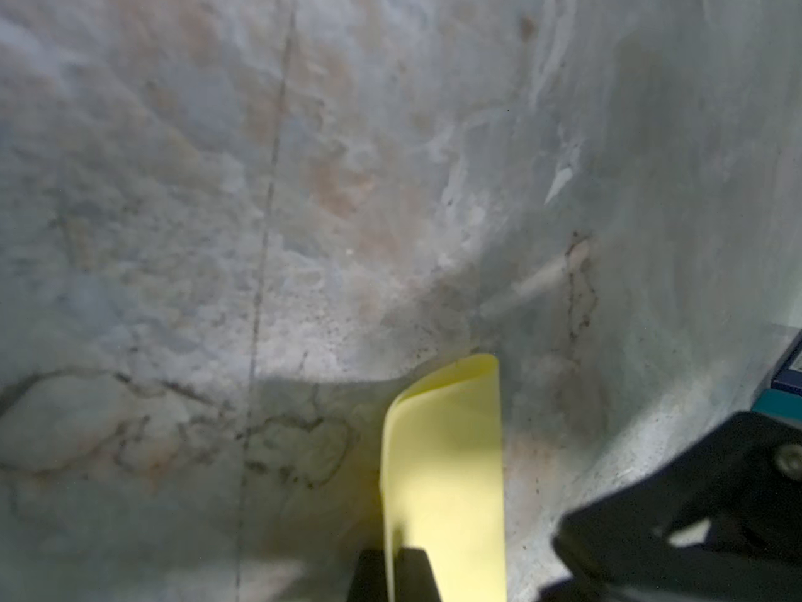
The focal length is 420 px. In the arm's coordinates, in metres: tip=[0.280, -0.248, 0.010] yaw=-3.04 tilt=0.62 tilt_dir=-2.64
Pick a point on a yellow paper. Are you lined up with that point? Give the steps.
Yellow paper: pixel (449, 469)
Going straight down, the gripper lands at: (381, 556)
Gap right in the picture ≈ 0.020 m
Gap up in the picture ≈ 0.016 m
Picture right, in the arm's axes = (cos(yaw), sin(yaw)) = (cos(-3.04), sin(-3.04)) = (-0.995, -0.101)
Picture up, in the arm's axes = (-sin(yaw), cos(yaw)) = (0.101, -0.995)
Move = gap right * picture right + gap up * picture up = 0.020 * (-0.995, -0.101) + 0.016 * (0.101, -0.995) = (-0.018, -0.018) m
Goal = tip + move = (0.280, -0.248) + (-0.018, -0.018) = (0.262, -0.266) m
Length of the move = sqrt((-0.018)^2 + (-0.018)^2) = 0.025 m
Lined up (within 0.02 m)? 0.025 >= 0.02, so no
